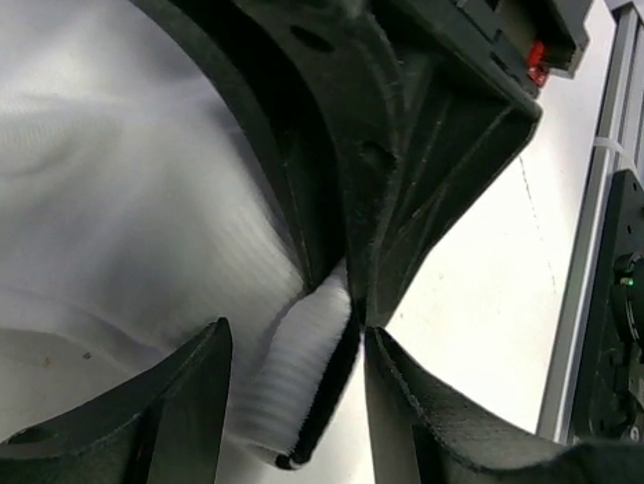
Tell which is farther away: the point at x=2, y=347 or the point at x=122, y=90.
The point at x=122, y=90.

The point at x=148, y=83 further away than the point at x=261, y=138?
Yes.

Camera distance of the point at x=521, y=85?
About 12.7 centimetres.

